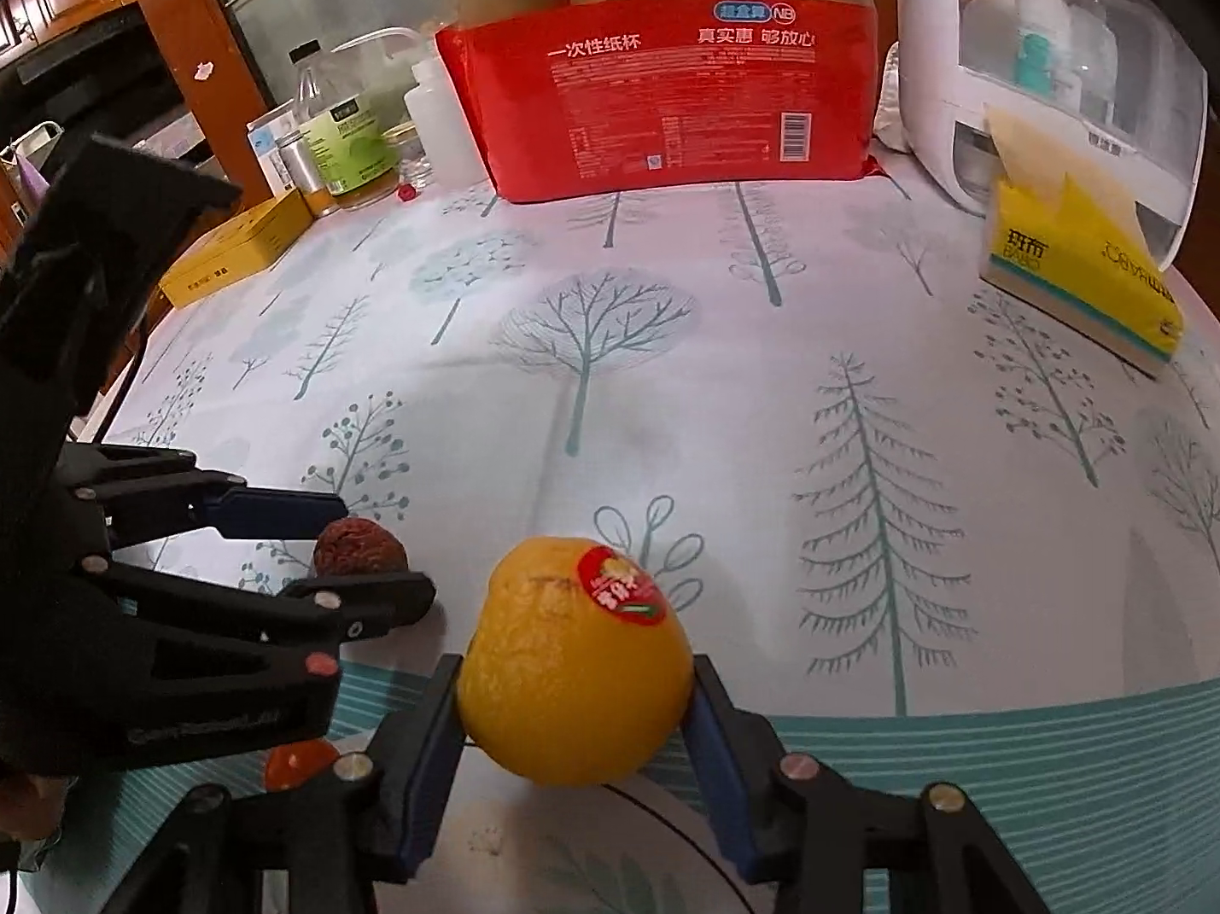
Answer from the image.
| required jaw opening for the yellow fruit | 4.6 cm. |
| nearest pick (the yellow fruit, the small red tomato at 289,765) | The yellow fruit. |
